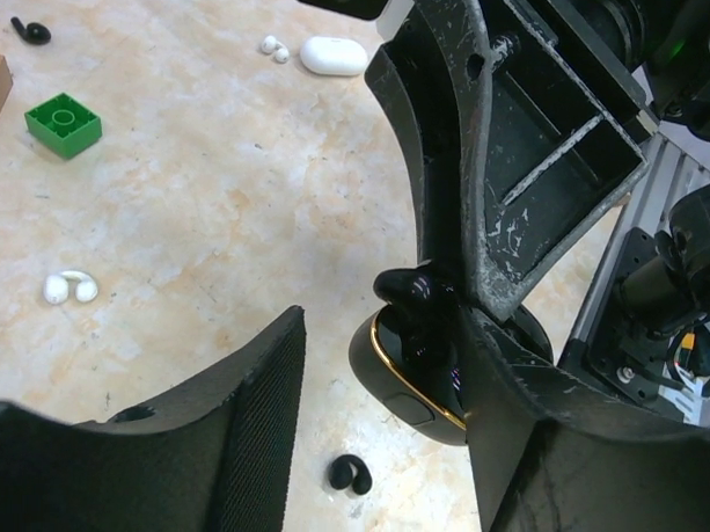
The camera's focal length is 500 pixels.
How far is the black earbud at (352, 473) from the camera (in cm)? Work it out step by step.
Real span ≈ 2.7 cm
Endpoints: (328, 468), (371, 478)
Span in the image = √((371 − 328)² + (478 − 468)²) = 44 px
Depth = focal length × real span ÷ span in the image = 500 × 2.7 ÷ 44 = 30.7 cm
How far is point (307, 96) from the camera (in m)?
0.463
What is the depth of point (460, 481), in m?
0.330
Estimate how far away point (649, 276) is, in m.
0.428
